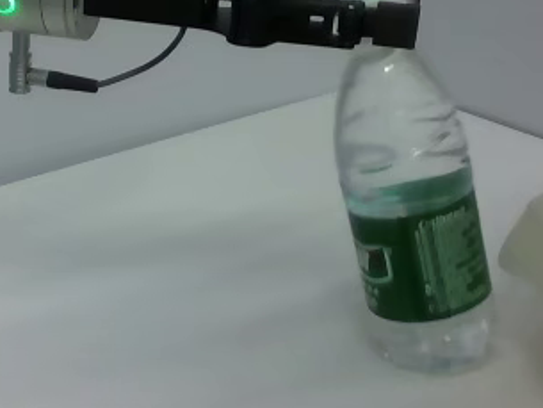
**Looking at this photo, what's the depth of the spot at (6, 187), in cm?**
around 86.8 centimeters

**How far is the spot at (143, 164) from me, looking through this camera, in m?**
around 0.874 meters

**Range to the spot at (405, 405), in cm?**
around 50.1 centimeters

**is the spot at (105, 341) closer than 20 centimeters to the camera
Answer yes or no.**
no

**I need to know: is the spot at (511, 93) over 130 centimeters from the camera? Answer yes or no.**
no

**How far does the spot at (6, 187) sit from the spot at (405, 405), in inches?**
around 18.5 inches

